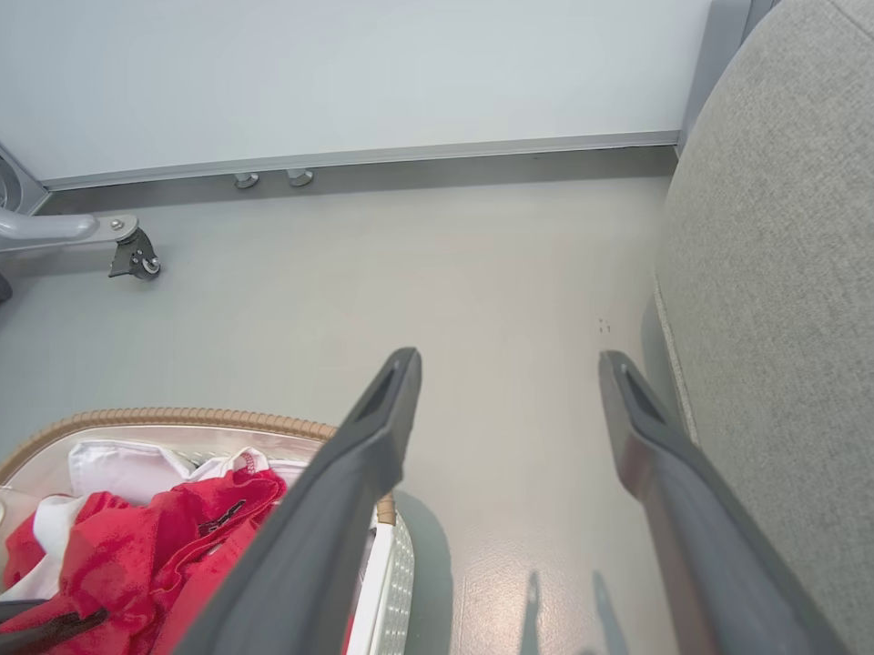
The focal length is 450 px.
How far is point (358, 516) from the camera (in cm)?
7.3
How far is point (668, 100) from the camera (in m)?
0.53
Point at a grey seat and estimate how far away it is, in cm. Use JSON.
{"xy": [868, 265], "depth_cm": 15.3}
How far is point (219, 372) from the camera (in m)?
0.51
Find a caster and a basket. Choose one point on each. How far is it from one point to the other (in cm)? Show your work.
Caster: pixel (135, 260), depth ≈ 56.6 cm
Basket: pixel (199, 433), depth ≈ 31.2 cm
Gap in the image plane ≈ 30.0 cm
Depth gap = 56.6 − 31.2 = 25.4 cm
Total distance = √(gap in the image plane² + depth gap²) = √(30.0² + 25.4²) = 39.3 cm
